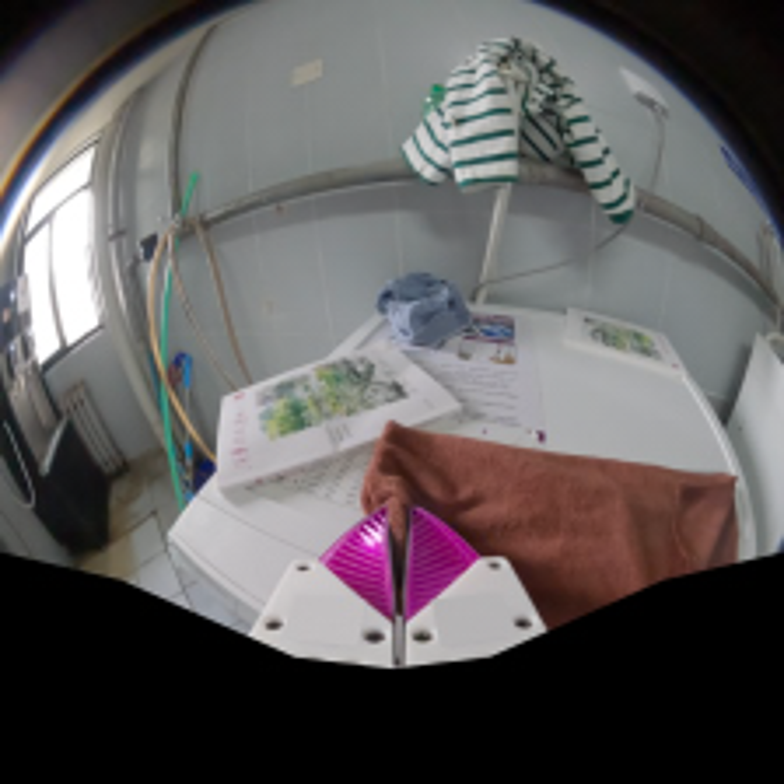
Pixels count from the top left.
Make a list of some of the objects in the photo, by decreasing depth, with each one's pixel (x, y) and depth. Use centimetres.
blue denim hat: [425, 309], 45.1 cm
metal pipe: [386, 173], 44.7 cm
white book: [589, 330], 43.4 cm
white book: [337, 404], 31.1 cm

